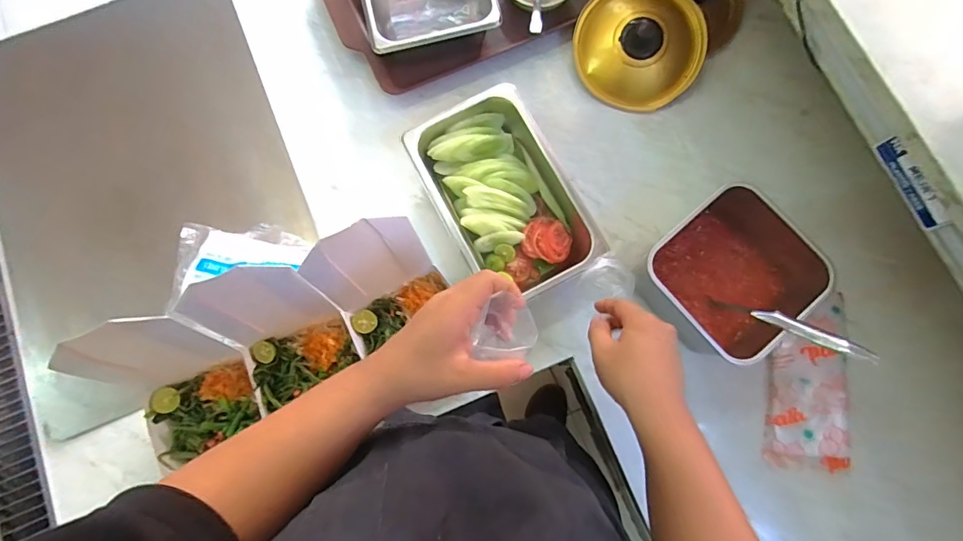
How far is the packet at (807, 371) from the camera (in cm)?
57.8
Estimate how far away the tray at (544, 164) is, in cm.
60.6
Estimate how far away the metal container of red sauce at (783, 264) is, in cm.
55.7
